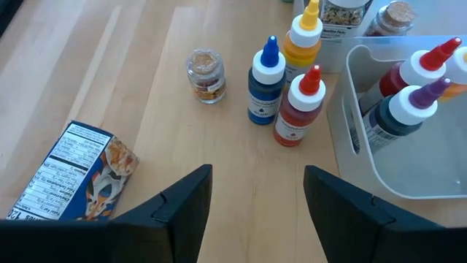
Which way would you flick the spice jar, left or right from the camera's view, to shrink its gap to the red bottle seen at (298, 109)?
Right.
After giving the photo a quarter turn to the left, is the gripper below or above the spice jar?
Above.
